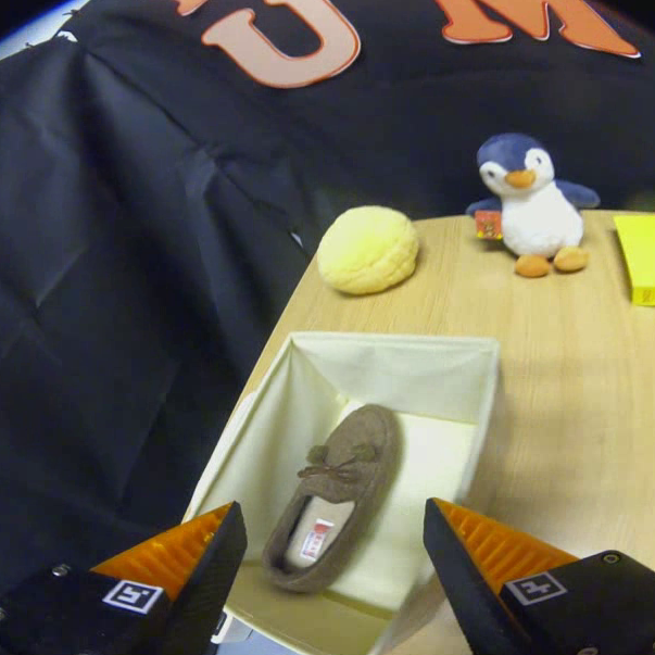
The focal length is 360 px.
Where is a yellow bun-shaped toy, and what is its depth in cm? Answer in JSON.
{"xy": [368, 248], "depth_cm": 47.8}
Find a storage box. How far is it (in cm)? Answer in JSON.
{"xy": [426, 375], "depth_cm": 28.4}
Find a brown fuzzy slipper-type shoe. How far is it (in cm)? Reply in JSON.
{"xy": [349, 473], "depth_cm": 32.4}
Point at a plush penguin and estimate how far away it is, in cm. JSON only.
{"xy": [542, 223], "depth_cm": 37.0}
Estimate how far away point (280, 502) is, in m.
0.314
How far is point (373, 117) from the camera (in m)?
0.533
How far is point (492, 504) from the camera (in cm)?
30.5
